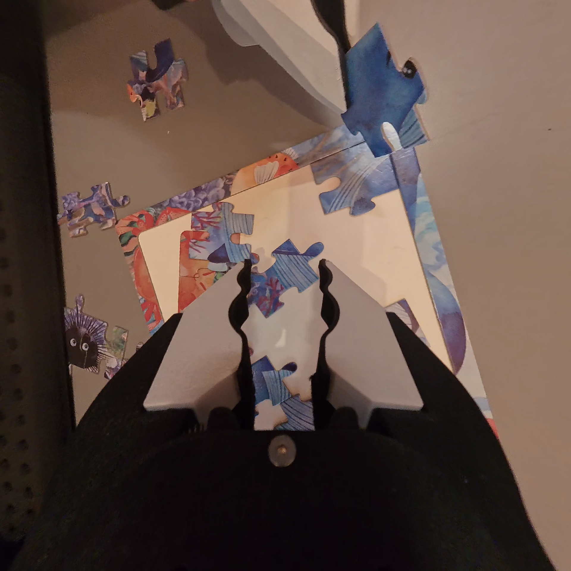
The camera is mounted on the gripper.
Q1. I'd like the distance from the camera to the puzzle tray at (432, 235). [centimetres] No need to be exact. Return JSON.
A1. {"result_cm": 15}

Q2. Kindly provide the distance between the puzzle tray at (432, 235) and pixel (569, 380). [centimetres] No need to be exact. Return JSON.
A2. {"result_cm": 11}

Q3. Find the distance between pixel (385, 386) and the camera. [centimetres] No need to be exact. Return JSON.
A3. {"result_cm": 7}

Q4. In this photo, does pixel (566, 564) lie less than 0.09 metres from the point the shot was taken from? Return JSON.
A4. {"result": false}

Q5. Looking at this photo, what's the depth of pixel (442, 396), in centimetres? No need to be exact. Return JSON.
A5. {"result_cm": 6}

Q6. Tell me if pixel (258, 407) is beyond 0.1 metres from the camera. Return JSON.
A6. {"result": true}

